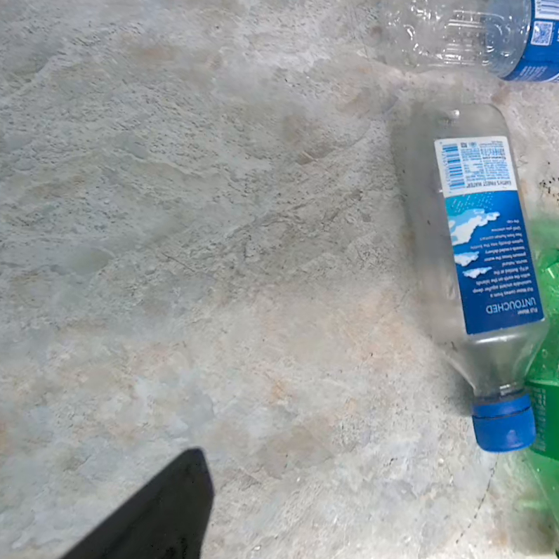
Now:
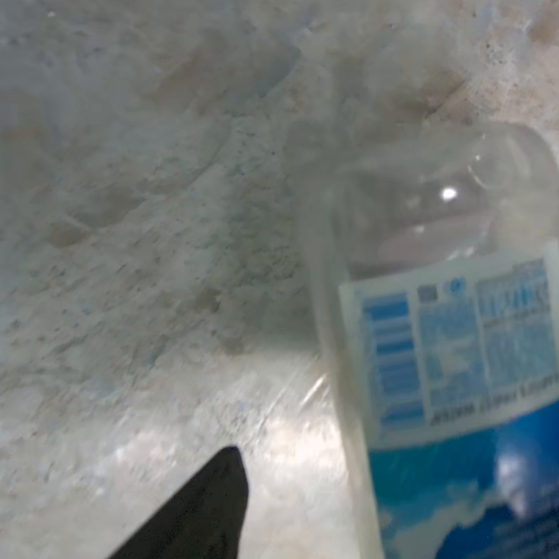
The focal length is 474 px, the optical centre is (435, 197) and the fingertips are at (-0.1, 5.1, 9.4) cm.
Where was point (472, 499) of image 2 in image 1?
[482, 216]
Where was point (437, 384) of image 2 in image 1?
[468, 174]
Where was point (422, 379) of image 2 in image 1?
[463, 172]
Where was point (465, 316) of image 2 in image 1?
[476, 153]
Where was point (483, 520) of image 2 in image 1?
[487, 224]
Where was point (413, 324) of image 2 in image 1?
[459, 154]
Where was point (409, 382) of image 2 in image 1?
[459, 173]
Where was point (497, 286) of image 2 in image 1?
[486, 146]
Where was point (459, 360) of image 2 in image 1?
[475, 167]
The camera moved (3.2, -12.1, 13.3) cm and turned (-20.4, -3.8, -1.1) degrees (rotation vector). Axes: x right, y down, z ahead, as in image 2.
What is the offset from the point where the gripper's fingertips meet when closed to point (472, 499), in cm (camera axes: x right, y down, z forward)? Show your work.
In image 1: (482, 216)
Lens distortion: small
Without the rotation = (482, 216) rotated by (20.4, 3.8, 1.1) degrees = (519, 43)
Parallax in y = 43 - 499 = -456 px
Pixels from centre = 43 - 197 = -154 px
Depth = (focal length × move down - pixels from centre × move ahead) / parallax = (474 × (-12.1) - (-154) × 13.3) / (-456) = (-5735.4 - (-2048.2)) / (-456) = -3687.2 / (-456) = 8.1 cm
Right of the camera ≈ 0.6 cm
Down from the camera ≈ 4.8 cm
Offset = (right, down, depth) - fingertips = (0.6, 4.8, 8.1) - (-0.1, 5.1, 9.4) = (0.7, -0.3, -1.3) cm
If I closed now, would that point be between the fingertips? yes
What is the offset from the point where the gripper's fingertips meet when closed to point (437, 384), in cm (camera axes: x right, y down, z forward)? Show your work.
In image 1: (468, 174)
Lens distortion: small
Without the rotation = (468, 174) rotated by (20.4, 3.8, 1.1) degrees = (507, -6)
Parallax in y = -6 - 384 = -390 px
Pixels from centre = -6 - 197 = -203 px
Depth = (focal length × move down - pixels from centre × move ahead) / parallax = (474 × (-12.1) - (-203) × 13.3) / (-390) = (-5735.4 - (-2699.9)) / (-390) = -3035.5 / (-390) = 7.8 cm
Right of the camera ≈ 0.0 cm
Down from the camera ≈ 2.9 cm
Offset = (right, down, depth) - fingertips = (0.0, 2.9, 7.8) - (-0.1, 5.1, 9.4) = (0.1, -2.2, -1.6) cm
If I closed now, would that point be between the fingertips? no
